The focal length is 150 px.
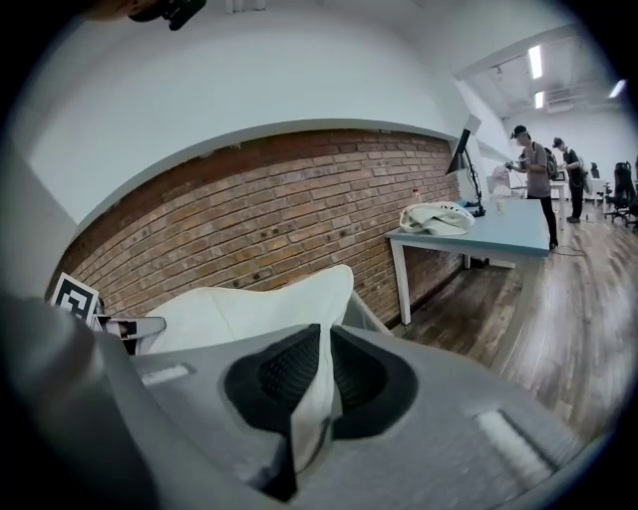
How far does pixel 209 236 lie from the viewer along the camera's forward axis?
613 millimetres

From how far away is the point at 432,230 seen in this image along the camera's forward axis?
1.984ft

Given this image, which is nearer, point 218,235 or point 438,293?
point 218,235

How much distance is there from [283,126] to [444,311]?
5.456ft

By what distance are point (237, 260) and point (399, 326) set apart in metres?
1.232

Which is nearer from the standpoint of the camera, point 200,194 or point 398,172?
point 200,194

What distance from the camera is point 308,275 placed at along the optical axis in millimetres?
798

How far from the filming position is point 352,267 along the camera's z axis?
88.0 cm

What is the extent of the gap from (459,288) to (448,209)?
3.732ft

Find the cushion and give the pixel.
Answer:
(311,404)

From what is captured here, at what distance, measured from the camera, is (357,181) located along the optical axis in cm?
82.1

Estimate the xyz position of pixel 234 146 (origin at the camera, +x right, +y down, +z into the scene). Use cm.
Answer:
(-42.7, -51.1, 58.7)

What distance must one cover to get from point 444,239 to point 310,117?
0.810 meters

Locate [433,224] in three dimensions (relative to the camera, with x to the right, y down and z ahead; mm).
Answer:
(510, -124, 598)

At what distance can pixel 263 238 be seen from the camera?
2.295 feet

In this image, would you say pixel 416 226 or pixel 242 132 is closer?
pixel 242 132

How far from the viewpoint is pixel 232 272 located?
669 mm

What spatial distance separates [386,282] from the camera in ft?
3.237
